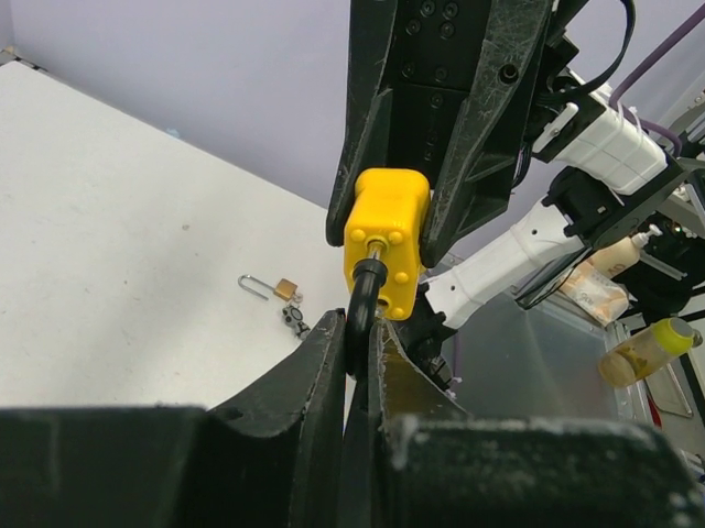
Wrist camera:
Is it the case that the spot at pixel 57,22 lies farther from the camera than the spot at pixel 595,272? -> no
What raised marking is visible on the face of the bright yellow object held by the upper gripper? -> Raised round bumps
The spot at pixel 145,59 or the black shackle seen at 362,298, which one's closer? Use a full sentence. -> The nearer to the camera, of the black shackle seen at 362,298 and the spot at pixel 145,59, is the black shackle seen at 362,298.
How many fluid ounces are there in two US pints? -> 32 US fluid ounces
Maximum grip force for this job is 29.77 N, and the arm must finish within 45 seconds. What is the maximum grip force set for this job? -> The maximum grip force is 29.77 N.
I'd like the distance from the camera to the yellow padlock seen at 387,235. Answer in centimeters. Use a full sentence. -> Judging by eye, the yellow padlock seen at 387,235 is 15.4 centimeters from the camera.
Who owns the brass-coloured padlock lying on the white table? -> The photo can't tell us who owns it.
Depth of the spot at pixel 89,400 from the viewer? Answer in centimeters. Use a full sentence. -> From where the picture was taken, the spot at pixel 89,400 is about 53.1 centimeters away.
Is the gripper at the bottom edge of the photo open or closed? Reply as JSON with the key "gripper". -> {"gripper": "closed"}
